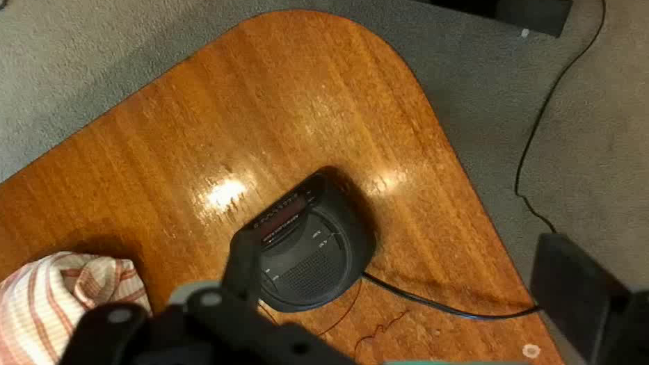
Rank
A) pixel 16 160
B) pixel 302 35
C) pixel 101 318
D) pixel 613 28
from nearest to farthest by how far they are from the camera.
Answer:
pixel 101 318, pixel 302 35, pixel 613 28, pixel 16 160

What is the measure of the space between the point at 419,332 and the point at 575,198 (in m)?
0.835

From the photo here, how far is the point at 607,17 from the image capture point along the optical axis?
3.652 feet

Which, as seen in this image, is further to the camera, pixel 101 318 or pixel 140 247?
pixel 140 247

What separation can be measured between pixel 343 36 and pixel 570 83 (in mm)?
854

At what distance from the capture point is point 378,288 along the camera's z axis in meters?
0.517

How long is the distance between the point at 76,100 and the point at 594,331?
1.583 meters

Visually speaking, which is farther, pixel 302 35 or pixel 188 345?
pixel 302 35

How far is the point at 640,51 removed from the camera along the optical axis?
3.652ft

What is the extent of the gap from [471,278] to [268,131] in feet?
0.802

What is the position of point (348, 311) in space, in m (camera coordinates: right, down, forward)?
(0.025, 0.133, 0.527)

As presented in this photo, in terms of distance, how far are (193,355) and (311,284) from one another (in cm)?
37.6

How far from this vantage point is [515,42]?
3.803ft

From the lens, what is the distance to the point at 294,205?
48.9cm

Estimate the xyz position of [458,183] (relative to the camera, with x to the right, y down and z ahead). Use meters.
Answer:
(0.124, 0.002, 0.482)

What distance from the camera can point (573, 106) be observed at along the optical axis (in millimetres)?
1159

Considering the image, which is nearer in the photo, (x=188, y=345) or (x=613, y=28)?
(x=188, y=345)

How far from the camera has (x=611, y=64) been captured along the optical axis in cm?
112.8

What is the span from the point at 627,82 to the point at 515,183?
0.306m

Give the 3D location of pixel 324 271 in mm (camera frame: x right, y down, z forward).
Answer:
(0, 83, 475)

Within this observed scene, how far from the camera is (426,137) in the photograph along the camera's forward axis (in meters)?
0.480

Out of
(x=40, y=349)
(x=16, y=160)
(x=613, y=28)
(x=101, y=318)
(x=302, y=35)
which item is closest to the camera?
(x=101, y=318)

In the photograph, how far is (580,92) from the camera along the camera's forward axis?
1.151m
